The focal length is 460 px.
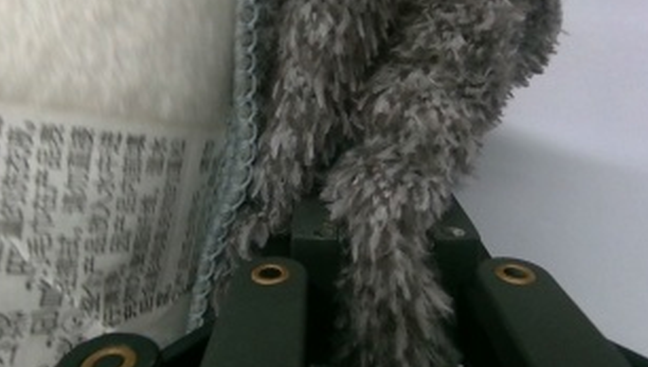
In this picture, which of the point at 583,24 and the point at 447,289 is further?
the point at 583,24

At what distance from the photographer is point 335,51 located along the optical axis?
0.270ft

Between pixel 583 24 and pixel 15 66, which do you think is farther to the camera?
pixel 583 24

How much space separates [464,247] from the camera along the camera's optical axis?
7.6 cm

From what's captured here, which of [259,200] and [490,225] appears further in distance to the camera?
[490,225]

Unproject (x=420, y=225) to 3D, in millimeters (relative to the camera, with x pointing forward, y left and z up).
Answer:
(77, -16, -7)

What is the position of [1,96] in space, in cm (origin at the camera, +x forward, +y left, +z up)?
(8.1, 5.7, 1.5)

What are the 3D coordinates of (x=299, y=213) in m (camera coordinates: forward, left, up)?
(0.084, 0.004, -0.005)

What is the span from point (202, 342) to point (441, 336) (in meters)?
0.037

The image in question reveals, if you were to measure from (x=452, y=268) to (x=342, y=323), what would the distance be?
20mm

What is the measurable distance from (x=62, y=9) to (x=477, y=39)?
7.6cm

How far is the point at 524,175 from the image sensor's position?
14.7cm

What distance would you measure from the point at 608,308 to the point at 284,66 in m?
0.114

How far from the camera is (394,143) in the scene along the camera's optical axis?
8.2 centimetres

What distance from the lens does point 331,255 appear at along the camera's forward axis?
77 millimetres

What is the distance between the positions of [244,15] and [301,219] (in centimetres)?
3.7

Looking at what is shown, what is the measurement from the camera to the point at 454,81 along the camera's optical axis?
0.084m

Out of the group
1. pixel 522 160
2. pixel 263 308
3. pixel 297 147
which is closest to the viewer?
pixel 263 308

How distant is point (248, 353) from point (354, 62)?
0.177 ft

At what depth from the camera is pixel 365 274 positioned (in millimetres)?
75

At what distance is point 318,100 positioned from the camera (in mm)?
83

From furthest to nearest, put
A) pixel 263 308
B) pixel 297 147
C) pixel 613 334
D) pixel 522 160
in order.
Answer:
pixel 522 160, pixel 613 334, pixel 297 147, pixel 263 308

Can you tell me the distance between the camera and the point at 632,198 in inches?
5.35
